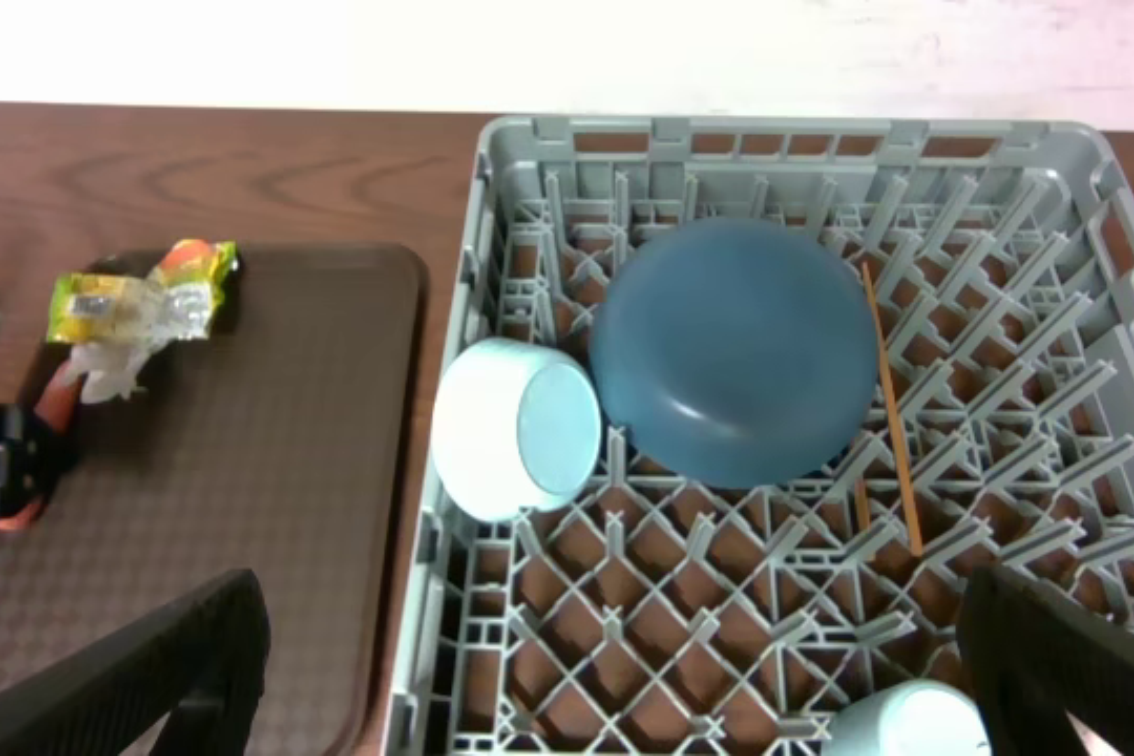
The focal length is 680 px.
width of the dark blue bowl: 7.3 in
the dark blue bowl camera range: 17.1 in
